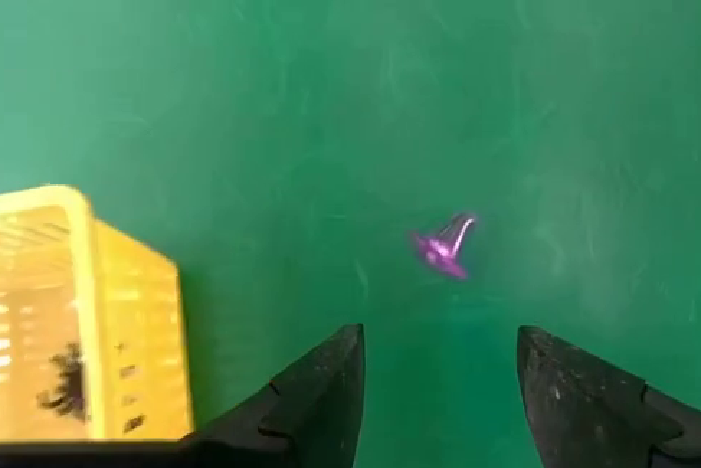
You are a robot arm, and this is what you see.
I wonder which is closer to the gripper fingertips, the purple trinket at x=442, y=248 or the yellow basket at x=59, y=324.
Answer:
the purple trinket
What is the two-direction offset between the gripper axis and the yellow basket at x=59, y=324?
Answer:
left: 13.5 cm, then down: 2.4 cm
